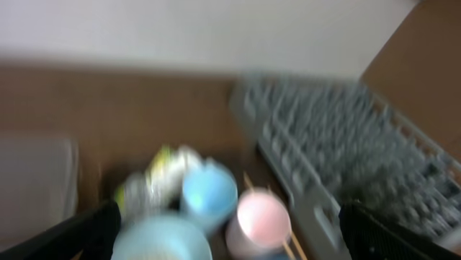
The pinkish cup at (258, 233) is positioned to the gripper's right.
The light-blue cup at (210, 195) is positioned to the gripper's left.
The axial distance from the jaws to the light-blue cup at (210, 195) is 20 cm.
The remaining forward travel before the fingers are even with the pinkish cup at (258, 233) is 15 cm.
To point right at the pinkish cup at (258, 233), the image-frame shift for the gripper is down.
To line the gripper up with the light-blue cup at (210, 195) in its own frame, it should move 3 cm to the left and 17 cm down.
